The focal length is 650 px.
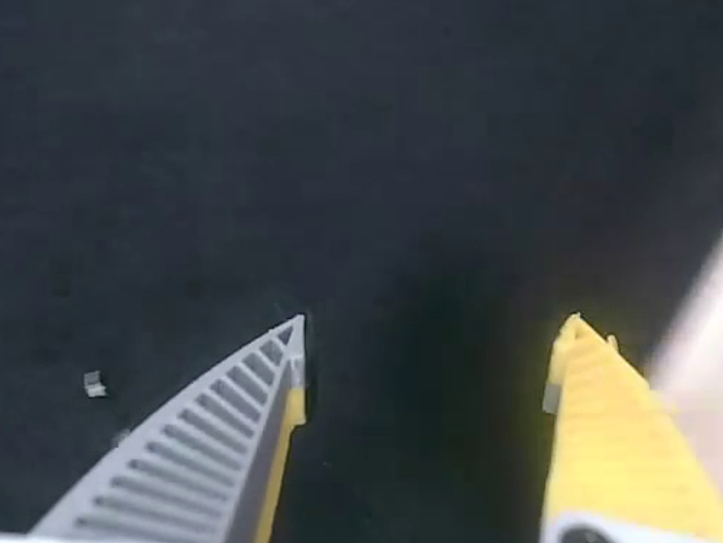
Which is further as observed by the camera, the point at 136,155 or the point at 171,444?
the point at 136,155

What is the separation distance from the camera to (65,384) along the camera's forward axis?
0.161 m

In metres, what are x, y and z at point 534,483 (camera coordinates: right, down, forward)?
(0.043, 0.053, 0.167)

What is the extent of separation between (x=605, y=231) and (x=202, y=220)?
10.3 cm

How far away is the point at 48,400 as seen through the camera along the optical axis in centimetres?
16.1

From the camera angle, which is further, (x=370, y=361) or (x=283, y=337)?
(x=370, y=361)

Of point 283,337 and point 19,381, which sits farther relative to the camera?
point 19,381

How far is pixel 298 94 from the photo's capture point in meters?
0.165

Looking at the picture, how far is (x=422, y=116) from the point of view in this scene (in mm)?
166

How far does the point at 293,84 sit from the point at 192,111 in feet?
0.086

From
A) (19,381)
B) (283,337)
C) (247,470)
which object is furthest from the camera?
(19,381)

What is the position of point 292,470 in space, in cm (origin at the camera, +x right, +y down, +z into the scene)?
(-1.7, 4.8, 16.4)

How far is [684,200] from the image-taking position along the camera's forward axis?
0.169 m

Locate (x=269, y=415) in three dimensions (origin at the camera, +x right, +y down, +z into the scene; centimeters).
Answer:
(-1.5, 2.3, 10.5)

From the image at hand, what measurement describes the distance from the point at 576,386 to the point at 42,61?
14.4cm

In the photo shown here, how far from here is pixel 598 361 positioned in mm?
118

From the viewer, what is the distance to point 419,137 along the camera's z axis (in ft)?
0.546

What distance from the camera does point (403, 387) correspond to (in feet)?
0.542

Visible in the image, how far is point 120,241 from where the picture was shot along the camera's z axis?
0.533 feet

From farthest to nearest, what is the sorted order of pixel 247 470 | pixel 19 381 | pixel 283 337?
pixel 19 381 > pixel 283 337 > pixel 247 470

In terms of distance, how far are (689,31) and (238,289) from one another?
0.136 metres

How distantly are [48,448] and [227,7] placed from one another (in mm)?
116

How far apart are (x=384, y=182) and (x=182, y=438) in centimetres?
8.8
